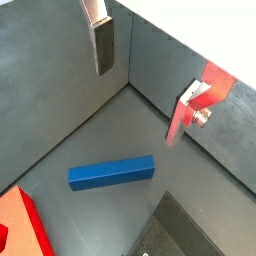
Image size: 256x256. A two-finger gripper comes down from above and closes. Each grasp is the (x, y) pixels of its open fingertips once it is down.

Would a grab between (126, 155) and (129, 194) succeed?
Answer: Yes

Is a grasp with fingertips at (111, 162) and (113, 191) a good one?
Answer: Yes

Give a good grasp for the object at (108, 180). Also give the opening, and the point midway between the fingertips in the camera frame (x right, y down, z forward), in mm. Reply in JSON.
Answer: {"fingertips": [[105, 158], [109, 198]], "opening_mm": 59, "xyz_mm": [-33, 68, 291]}

